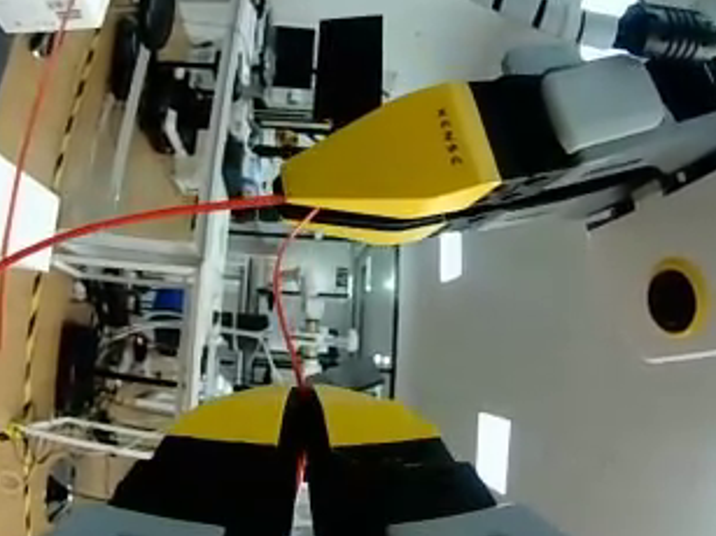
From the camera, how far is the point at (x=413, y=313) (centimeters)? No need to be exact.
I'd say 567 cm.
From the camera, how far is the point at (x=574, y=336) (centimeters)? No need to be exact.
I'd say 270 cm.
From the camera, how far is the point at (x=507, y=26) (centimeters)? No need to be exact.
I'd say 350 cm.
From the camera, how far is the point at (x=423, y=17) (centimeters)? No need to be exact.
I'd say 346 cm.
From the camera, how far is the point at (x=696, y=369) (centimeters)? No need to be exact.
I'd say 170 cm.
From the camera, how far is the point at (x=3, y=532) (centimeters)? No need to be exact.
I'd say 135 cm.
